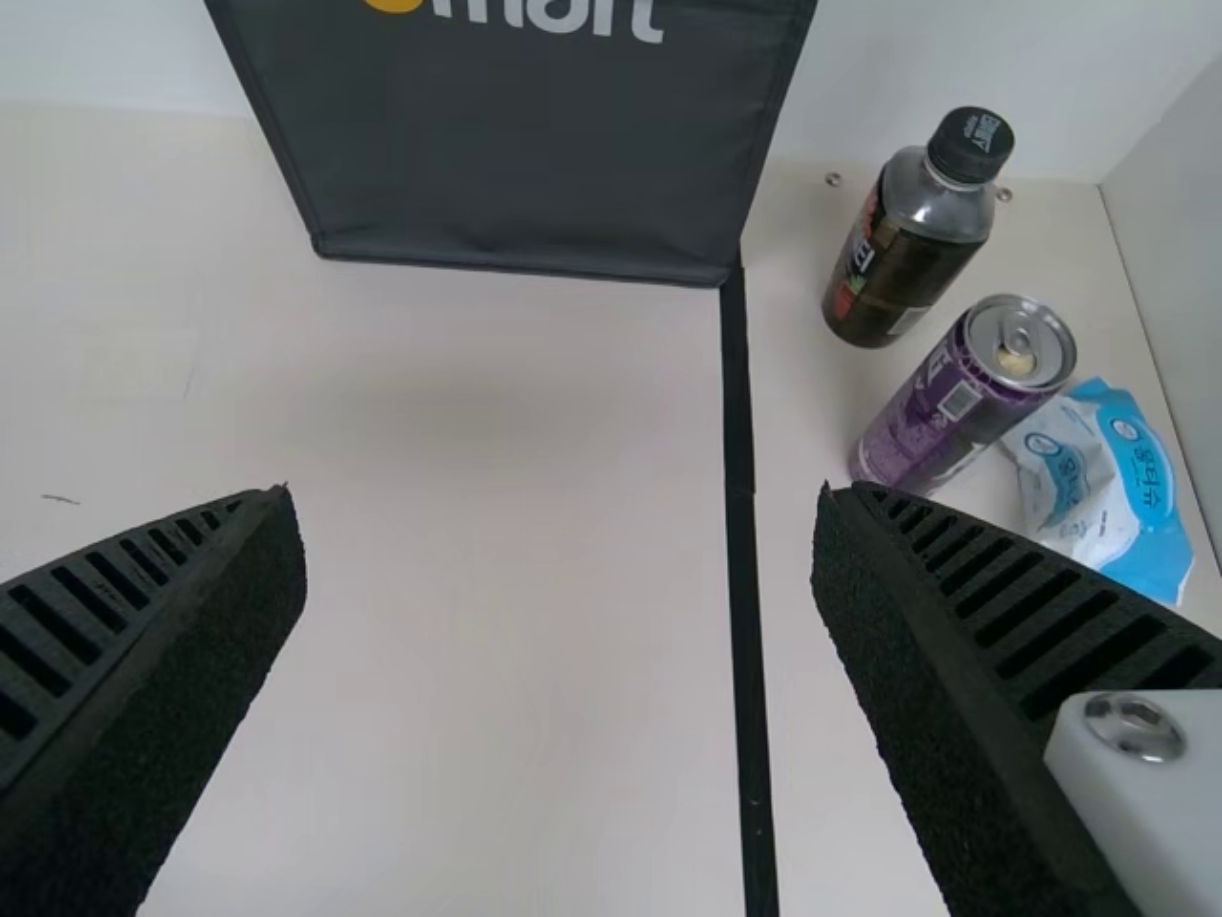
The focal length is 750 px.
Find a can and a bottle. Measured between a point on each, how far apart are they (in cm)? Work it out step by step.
Can: at (1007, 354), depth: about 35.3 cm
Bottle: at (923, 224), depth: about 42.3 cm
Gap in the image plane: about 8.4 cm
Depth gap = 42.3 - 35.3 = 7.0 cm
Distance = sqrt(gap in the image plane^2 + depth gap^2) = sqrt(8.4^2 + 7.0^2) = 10.9 cm
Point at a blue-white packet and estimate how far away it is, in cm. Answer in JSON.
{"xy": [1096, 478], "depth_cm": 42.4}
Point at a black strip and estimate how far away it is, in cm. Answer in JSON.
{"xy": [736, 373], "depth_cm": 51.4}
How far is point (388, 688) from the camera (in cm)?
41.1
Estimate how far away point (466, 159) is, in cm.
45.7
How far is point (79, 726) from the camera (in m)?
0.067
